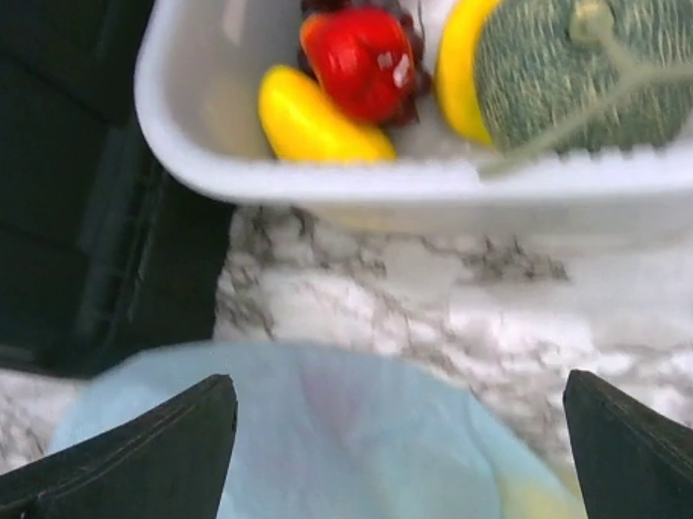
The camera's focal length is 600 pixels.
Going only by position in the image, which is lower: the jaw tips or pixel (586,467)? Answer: pixel (586,467)
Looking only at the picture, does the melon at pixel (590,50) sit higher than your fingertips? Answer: yes
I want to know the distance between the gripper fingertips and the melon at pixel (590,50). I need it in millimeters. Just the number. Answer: 206
